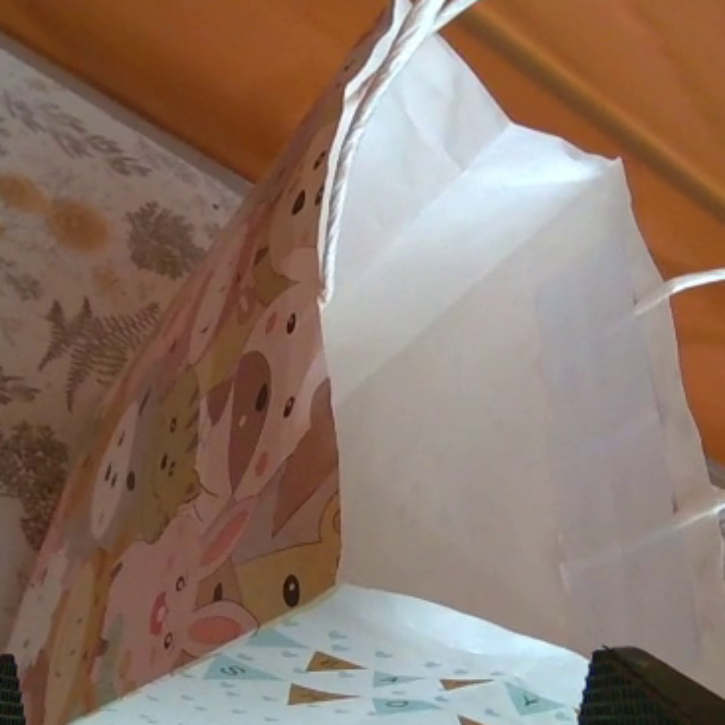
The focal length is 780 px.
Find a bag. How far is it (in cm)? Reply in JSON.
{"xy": [397, 440], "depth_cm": 33.7}
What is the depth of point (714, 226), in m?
0.588
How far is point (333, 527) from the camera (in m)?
0.128
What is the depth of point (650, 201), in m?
0.579
